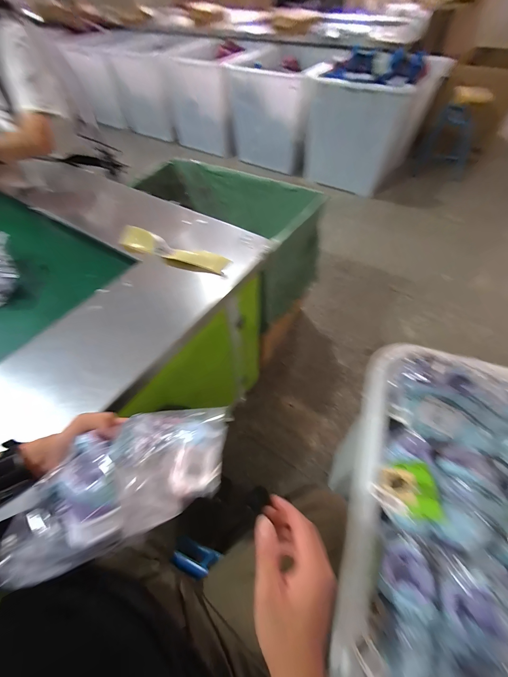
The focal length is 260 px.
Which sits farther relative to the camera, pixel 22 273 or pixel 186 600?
pixel 22 273

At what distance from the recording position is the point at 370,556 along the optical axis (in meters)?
0.34

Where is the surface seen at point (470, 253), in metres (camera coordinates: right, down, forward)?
(1.578, -0.603, 1.998)

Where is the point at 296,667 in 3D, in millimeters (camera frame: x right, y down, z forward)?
(36, 283, 201)

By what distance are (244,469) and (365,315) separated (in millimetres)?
1139

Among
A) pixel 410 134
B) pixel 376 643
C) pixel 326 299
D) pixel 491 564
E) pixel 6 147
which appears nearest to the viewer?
pixel 376 643

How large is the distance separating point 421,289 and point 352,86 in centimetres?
141.1

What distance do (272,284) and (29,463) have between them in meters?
0.80

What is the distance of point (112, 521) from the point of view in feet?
0.70

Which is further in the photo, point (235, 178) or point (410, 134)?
point (410, 134)

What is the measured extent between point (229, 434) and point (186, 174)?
1149 mm

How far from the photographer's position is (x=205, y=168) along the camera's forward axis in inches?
45.17

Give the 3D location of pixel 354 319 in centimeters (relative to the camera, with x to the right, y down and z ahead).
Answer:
(58.8, -10.1, 155.3)

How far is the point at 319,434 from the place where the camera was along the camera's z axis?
3.531ft

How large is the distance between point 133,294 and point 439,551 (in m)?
0.70

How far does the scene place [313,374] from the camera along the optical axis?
4.133 feet

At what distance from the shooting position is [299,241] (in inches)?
37.56

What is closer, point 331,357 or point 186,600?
point 186,600

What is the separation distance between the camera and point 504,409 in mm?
460

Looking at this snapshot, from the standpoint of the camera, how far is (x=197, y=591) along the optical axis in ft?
1.24

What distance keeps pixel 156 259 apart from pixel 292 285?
1.779 ft

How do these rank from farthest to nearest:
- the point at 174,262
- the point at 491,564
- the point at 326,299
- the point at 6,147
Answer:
the point at 326,299 > the point at 6,147 > the point at 174,262 > the point at 491,564

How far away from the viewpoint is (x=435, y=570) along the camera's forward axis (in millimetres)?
314
